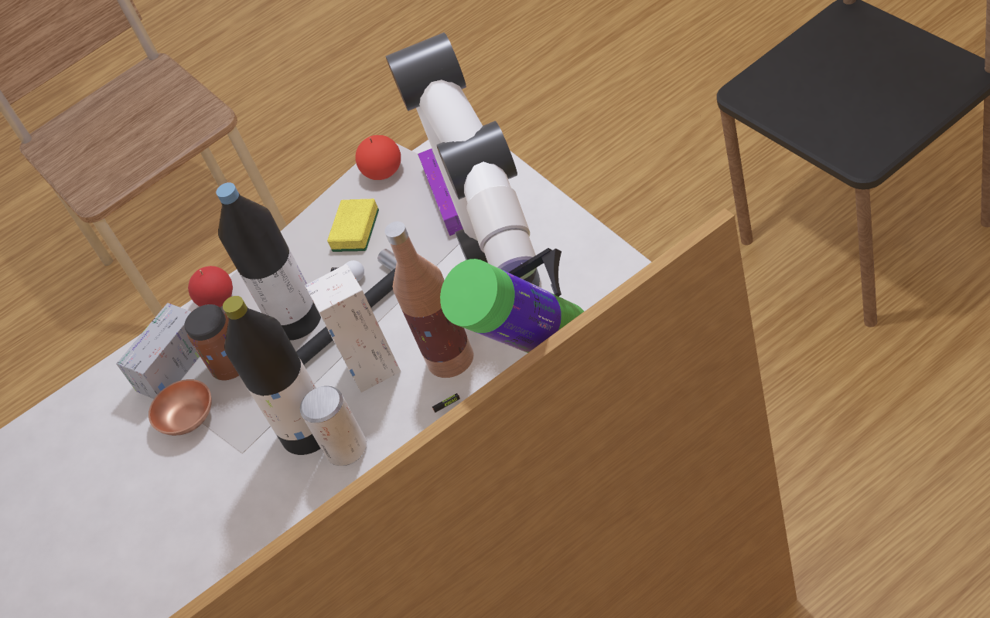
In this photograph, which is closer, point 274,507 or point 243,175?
point 274,507

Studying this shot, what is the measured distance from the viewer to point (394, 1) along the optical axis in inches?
168.07

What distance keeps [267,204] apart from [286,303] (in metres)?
1.339

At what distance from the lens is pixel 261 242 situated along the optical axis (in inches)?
84.51

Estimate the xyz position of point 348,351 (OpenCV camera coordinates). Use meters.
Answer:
(-0.222, 0.065, 2.133)

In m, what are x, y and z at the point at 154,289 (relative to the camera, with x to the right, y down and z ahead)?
(-0.897, -0.052, 3.702)

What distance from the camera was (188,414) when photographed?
225.5 cm

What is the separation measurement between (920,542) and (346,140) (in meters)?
1.943

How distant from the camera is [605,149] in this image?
3.632 m

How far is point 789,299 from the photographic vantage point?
124.99 inches

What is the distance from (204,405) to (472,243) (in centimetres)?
50.9

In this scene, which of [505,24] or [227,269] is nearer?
[227,269]

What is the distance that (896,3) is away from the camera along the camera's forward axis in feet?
12.217

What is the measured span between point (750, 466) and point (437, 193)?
696 millimetres

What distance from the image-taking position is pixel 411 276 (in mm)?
2027

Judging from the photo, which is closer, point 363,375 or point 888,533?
point 363,375

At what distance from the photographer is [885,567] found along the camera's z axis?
270.2cm
